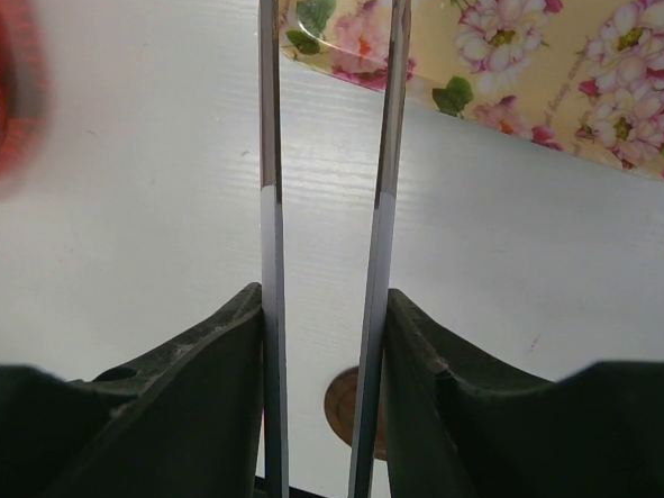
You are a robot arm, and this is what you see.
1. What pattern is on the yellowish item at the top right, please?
Pink and white flowers with green leaves
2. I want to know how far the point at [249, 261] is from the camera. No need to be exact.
29 cm from the camera.
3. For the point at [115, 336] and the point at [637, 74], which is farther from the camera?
Probably the point at [115, 336].
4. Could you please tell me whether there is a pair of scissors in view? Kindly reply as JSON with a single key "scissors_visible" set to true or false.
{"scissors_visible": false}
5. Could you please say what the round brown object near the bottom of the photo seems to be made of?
It seems to be made of wood.
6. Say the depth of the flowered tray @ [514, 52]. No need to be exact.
Depth: 20 cm.
